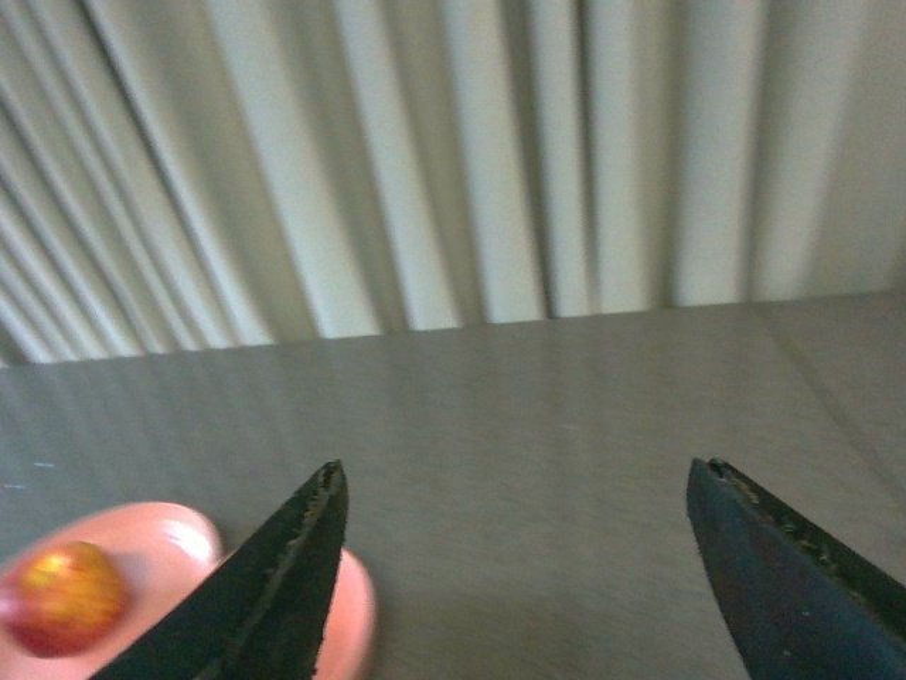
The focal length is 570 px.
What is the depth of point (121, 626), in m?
0.41
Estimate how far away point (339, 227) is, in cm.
66.3
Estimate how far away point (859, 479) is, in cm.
42.8
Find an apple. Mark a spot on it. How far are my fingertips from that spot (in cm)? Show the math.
Where the fingertips would meet: at (497, 473), depth ≈ 10.0 cm
Apple: at (64, 597), depth ≈ 38.8 cm
Ahead = object depth - fingertip depth = 38.8 - 10.0 = 28.8 cm
Right of the fingertips ≈ -27.9 cm
Down from the fingertips ≈ 15.2 cm
Distance = sqrt(ahead^2 + right^2 + down^2) = sqrt(28.8^2 + (-27.9)^2 + 15.2^2) = 42.9 cm
